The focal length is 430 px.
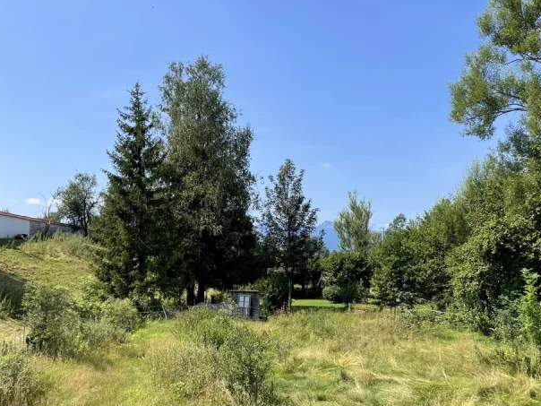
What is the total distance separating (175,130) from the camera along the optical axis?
23.7m

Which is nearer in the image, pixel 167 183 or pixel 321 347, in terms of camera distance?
pixel 321 347

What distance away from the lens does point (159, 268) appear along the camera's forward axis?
19.2 m

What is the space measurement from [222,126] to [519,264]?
1594 cm

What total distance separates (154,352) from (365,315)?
10.6 m

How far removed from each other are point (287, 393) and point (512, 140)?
1367 centimetres

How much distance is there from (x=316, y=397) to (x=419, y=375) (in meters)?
2.53

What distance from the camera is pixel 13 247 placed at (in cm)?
2188

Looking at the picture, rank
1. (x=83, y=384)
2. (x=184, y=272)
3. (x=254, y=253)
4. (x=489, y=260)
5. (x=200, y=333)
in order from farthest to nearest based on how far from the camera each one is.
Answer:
(x=254, y=253) → (x=184, y=272) → (x=489, y=260) → (x=200, y=333) → (x=83, y=384)

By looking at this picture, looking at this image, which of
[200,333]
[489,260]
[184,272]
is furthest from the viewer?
[184,272]

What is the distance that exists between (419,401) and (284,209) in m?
19.1

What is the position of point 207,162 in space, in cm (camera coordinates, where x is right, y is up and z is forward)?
(-343, 217, 2366)

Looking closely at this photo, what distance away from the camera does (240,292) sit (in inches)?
757

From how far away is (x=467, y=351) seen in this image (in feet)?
33.1

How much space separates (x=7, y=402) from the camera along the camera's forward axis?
5.95 m

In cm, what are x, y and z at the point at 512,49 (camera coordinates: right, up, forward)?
(838, 528, 1543)

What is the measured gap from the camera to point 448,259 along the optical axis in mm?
20301

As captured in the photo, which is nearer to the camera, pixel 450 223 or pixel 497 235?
pixel 497 235

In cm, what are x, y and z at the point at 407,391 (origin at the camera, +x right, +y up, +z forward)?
(236, -323, 735)

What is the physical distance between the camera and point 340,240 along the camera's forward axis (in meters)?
49.6

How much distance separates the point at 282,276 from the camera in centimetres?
2552

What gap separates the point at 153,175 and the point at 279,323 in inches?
374

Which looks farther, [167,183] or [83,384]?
[167,183]
